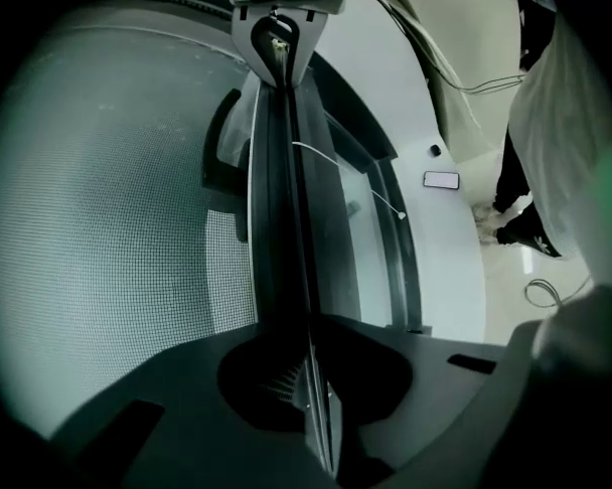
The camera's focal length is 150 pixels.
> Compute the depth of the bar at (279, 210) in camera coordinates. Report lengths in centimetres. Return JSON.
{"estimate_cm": 12.5}
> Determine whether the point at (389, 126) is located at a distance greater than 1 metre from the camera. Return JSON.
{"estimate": false}
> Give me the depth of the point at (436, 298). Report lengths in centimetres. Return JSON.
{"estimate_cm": 52.0}
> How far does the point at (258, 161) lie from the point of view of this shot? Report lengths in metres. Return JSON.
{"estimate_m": 0.125}
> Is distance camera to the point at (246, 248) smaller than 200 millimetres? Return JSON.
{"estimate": true}
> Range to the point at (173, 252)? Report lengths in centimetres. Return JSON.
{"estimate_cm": 11.5}
